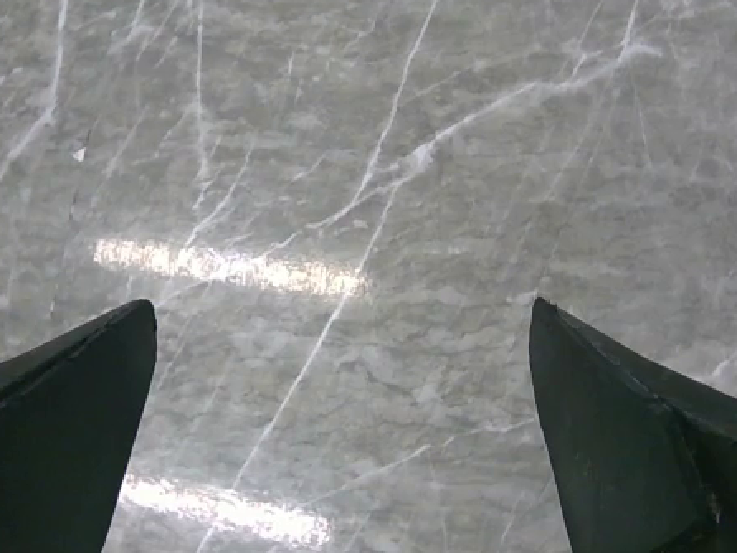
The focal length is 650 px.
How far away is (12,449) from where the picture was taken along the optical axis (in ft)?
0.30

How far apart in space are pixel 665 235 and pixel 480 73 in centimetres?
14.3

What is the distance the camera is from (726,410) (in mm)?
86

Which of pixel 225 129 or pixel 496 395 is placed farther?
pixel 225 129

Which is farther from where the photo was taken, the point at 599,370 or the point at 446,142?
the point at 446,142

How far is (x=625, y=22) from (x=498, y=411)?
0.24 metres

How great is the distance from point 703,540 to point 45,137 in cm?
46.8

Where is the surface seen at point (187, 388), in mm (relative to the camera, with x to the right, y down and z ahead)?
(-111, 69, 402)

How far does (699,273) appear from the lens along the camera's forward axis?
0.35 meters

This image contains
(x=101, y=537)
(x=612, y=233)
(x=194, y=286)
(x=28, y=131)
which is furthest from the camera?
(x=28, y=131)

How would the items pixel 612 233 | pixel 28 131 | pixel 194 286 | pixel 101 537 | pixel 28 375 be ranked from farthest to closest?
1. pixel 28 131
2. pixel 194 286
3. pixel 612 233
4. pixel 101 537
5. pixel 28 375

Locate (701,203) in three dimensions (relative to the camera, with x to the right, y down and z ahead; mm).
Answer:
(184, -40, 358)

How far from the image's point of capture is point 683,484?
0.08 metres

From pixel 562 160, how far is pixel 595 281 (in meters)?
0.07

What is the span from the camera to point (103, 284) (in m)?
0.42

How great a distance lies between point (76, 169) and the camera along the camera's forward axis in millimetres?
434

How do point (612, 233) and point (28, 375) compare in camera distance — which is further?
point (612, 233)

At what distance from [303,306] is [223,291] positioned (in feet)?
0.17

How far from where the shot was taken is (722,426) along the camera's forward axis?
7.8 cm

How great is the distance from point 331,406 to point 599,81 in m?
0.25

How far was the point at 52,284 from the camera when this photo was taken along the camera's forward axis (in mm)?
428

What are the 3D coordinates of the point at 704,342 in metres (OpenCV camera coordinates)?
(0.180, 0.035, 0.351)

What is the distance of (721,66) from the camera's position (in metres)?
0.36
